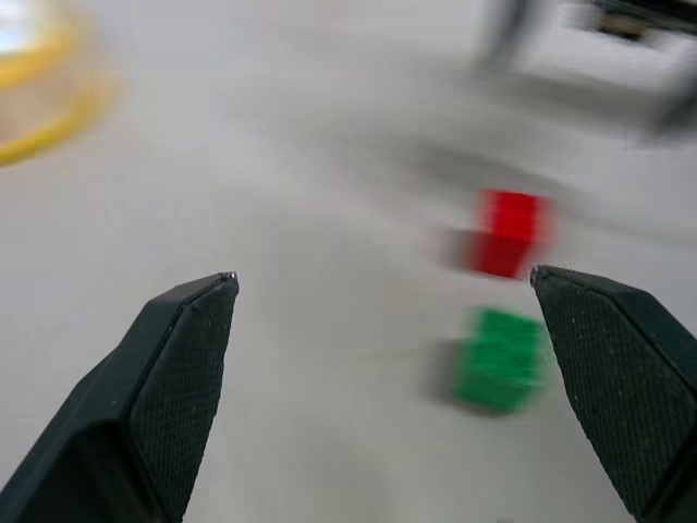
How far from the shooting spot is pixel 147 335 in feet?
0.222

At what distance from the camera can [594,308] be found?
0.257 ft

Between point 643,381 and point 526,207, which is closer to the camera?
point 643,381

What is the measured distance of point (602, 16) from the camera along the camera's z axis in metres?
0.195

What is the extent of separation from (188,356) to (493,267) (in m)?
0.195

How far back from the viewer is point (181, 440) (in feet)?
0.226

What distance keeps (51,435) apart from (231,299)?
1.90 inches

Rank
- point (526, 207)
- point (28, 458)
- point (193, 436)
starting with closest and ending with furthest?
point (28, 458), point (193, 436), point (526, 207)

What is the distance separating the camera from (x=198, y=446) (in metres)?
0.076

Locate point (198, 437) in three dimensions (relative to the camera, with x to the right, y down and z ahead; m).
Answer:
(-0.027, 0.031, 0.076)

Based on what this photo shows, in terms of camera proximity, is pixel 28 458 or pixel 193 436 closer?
pixel 28 458

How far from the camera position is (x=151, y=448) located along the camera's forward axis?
0.198ft

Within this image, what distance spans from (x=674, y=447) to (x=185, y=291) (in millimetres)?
84

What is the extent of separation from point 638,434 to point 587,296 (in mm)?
25

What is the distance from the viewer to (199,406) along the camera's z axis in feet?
0.252

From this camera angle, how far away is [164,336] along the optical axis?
67mm

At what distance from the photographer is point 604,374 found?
7.5cm

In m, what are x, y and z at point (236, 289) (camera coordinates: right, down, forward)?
(-0.027, 0.006, 0.104)

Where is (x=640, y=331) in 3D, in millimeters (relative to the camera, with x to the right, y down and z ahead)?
(46, 11, 67)

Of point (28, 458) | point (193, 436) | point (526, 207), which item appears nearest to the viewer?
point (28, 458)
